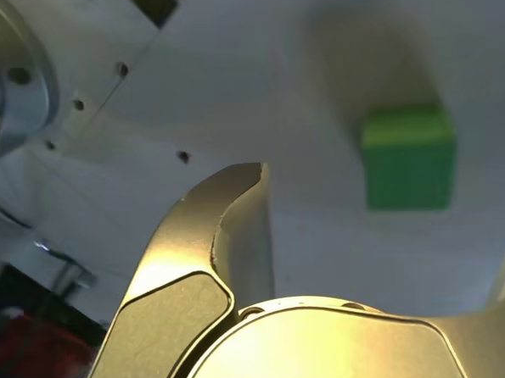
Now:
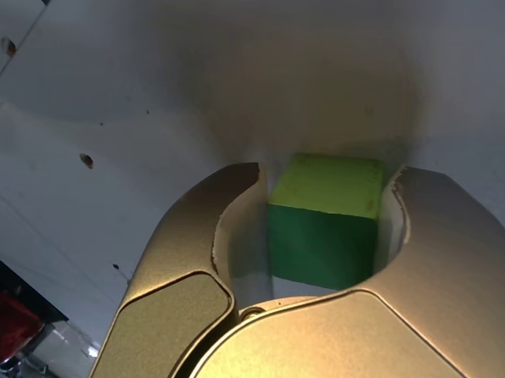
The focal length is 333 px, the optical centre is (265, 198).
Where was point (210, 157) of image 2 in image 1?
[299, 132]
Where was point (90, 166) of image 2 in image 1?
[186, 161]
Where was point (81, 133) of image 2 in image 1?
[180, 132]
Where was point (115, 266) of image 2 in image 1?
hidden
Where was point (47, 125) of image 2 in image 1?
[148, 131]
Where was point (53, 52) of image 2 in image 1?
[161, 66]
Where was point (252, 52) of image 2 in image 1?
[338, 37]
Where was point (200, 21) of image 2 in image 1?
[295, 20]
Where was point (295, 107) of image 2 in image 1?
[375, 75]
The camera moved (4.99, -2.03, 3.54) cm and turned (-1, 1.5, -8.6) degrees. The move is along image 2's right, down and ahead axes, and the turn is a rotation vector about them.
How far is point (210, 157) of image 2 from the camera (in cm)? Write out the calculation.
Same point in image 1: (299, 132)
Lens distortion: small
Corrected for the turn = (299, 132) rotated by (1, -1.5, 8.6) degrees = (300, 131)
Disparity in x = 300 - 210 = 90 px
Pixels from centre = 300 - 265 = 35 px
Depth = (focal length * move right - pixels from centre * move ahead) / disparity = (333 * 4.99 - 35 * 3.54) / 90 = (1661.67 - 123.9) / 90 = 1537.77 / 90 = 17.1 cm
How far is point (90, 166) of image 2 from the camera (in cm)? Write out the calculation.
Same point in image 1: (186, 161)
Lens distortion: small
Corrected for the turn = (186, 161) rotated by (1, -1.5, 8.6) degrees = (183, 143)
Disparity in x = 183 - 90 = 93 px
Pixels from centre = 183 - 265 = -82 px
Depth = (focal length * move right - pixels from centre * move ahead) / disparity = (333 * 4.99 - (-82) * 3.54) / 93 = (1661.67 - (-290.28)) / 93 = 1951.95 / 93 = 21.0 cm
